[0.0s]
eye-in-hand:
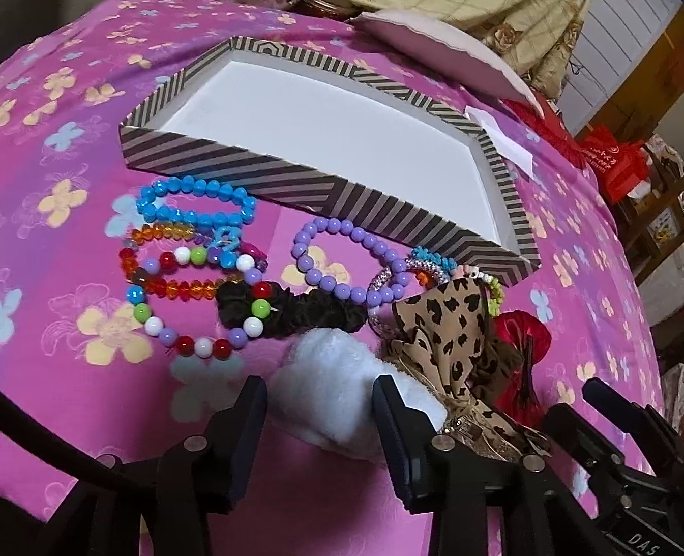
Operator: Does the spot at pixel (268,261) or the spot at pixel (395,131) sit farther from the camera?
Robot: spot at pixel (395,131)
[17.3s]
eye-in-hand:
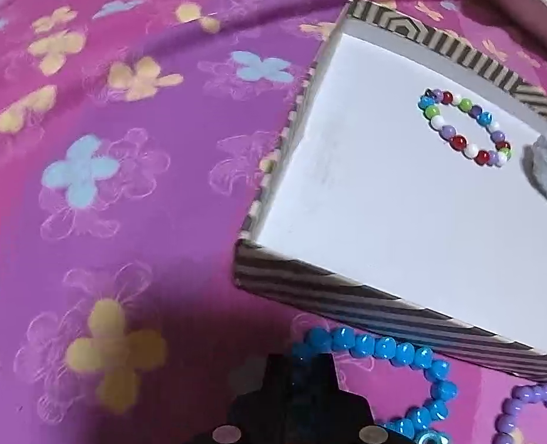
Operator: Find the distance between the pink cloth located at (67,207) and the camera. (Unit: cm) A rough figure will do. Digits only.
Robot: 15
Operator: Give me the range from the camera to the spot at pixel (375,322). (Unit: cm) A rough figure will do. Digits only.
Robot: 12
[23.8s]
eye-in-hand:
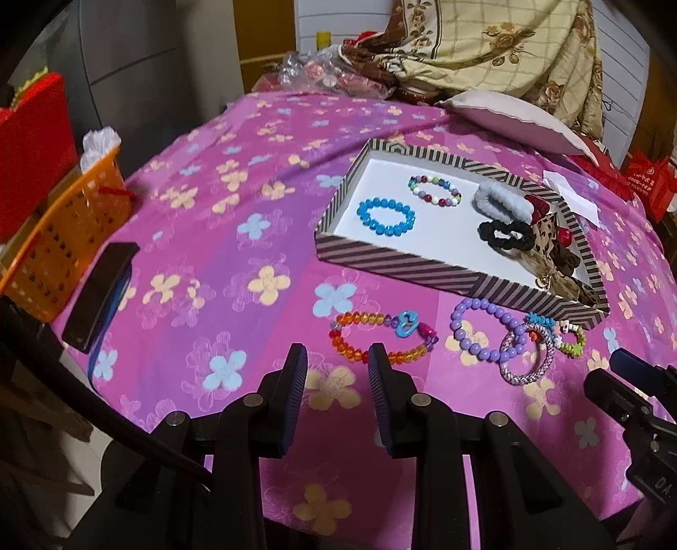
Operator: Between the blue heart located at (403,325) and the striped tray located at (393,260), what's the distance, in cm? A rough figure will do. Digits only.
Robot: 6
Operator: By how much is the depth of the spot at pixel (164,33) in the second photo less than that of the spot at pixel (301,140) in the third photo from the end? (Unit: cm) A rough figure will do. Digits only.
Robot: 4
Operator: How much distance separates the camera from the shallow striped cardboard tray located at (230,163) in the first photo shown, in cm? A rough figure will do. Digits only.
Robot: 17
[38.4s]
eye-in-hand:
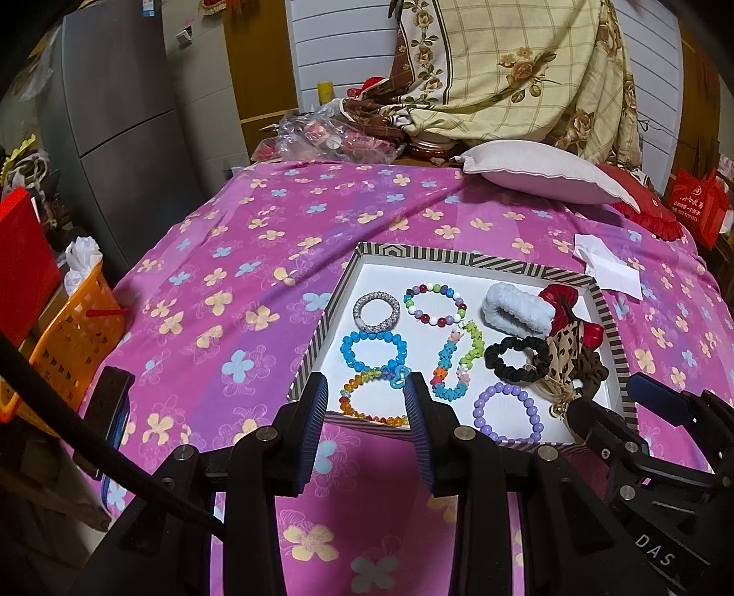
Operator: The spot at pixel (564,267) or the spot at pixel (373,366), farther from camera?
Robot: spot at pixel (564,267)
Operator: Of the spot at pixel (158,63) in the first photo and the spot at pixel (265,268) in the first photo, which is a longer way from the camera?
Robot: spot at pixel (158,63) in the first photo
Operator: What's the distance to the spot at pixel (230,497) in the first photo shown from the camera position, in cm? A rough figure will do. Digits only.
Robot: 6
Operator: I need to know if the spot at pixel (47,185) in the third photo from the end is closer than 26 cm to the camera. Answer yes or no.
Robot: Yes.
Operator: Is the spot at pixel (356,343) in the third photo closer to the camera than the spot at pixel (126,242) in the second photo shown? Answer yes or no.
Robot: No.
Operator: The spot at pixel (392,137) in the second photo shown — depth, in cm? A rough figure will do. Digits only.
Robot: 20
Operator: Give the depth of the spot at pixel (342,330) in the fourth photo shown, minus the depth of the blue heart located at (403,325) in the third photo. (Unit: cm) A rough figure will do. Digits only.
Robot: 11
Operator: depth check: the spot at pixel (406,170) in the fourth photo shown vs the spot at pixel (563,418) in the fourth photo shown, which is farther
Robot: spot at pixel (406,170) in the fourth photo shown
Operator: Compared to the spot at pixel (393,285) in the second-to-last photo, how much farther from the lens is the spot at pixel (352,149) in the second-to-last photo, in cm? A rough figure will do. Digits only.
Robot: 15
